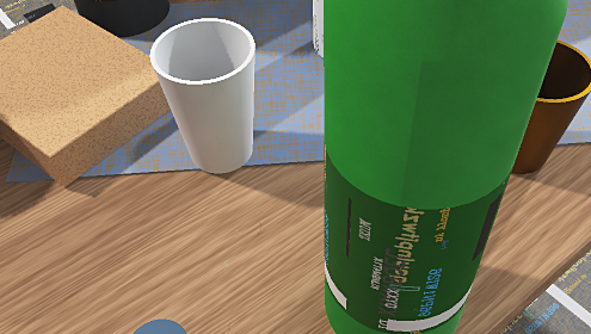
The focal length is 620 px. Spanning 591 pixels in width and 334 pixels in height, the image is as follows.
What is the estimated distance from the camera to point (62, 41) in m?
0.539

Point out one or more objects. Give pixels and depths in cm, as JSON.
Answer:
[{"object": "box", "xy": [61, 92], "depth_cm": 49.4}, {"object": "cup", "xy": [214, 103], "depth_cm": 41.3}]

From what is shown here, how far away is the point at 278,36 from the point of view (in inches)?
23.21

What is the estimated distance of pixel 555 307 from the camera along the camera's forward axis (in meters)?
1.103

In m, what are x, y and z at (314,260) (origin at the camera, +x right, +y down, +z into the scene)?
(0.013, 0.065, 0.425)

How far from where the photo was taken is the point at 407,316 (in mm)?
327

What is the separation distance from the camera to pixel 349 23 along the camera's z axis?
0.212 m

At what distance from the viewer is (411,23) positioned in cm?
19.8

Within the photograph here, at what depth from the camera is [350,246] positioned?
30.2cm

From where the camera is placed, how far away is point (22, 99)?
49.1cm
